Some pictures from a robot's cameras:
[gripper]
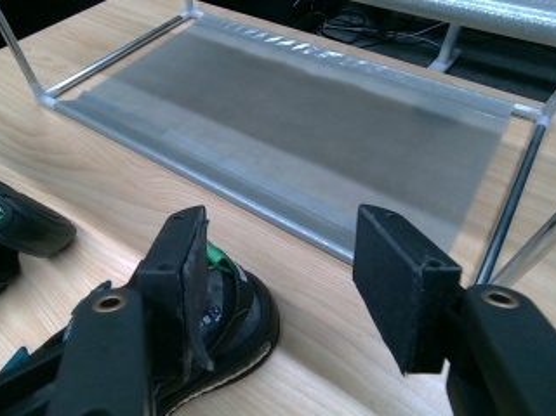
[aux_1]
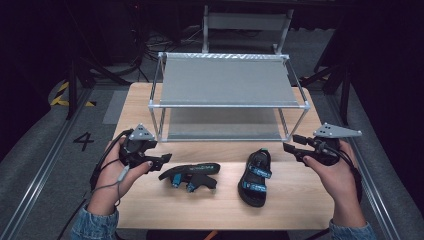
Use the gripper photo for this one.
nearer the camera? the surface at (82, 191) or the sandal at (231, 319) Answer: The sandal at (231, 319)
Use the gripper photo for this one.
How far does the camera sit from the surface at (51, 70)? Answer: 0.469 meters
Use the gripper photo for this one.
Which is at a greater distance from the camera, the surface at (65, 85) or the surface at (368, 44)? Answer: The surface at (368, 44)
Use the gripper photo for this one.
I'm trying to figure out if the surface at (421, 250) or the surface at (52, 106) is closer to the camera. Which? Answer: The surface at (421, 250)
